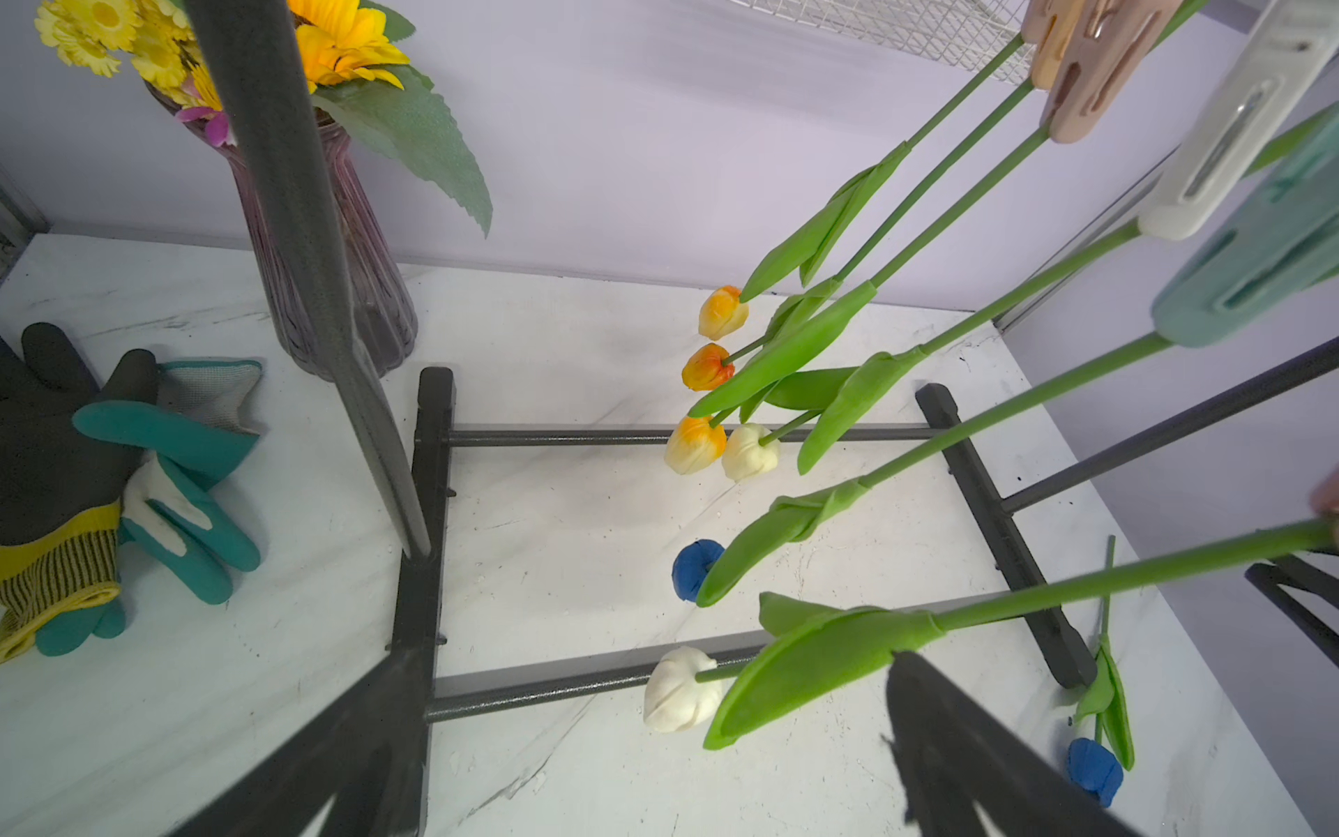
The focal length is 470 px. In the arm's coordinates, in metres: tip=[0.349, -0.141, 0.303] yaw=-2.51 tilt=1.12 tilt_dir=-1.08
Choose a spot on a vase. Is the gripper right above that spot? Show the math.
Vase: pixel (383, 306)
Spot straight below the gripper: (545, 749)
Offset right in the picture: about -0.171 m
Offset up in the picture: about 0.274 m
Picture right, in the arm's axes = (cos(yaw), sin(yaw)) = (cos(-2.51), sin(-2.51)) = (-0.807, -0.590)
Picture up, in the arm's axes = (-sin(yaw), cos(yaw)) = (0.590, -0.807)
Move = offset right * picture right + offset up * picture up = -0.171 * (-0.807, -0.590) + 0.274 * (0.590, -0.807) = (0.300, -0.120) m
Goal = tip + move = (0.349, -0.141) + (0.300, -0.120) = (0.649, -0.261) m
Length of the move = sqrt(0.300^2 + (-0.120)^2) = 0.323 m
Lined up (within 0.02 m)? 0.323 >= 0.02, so no
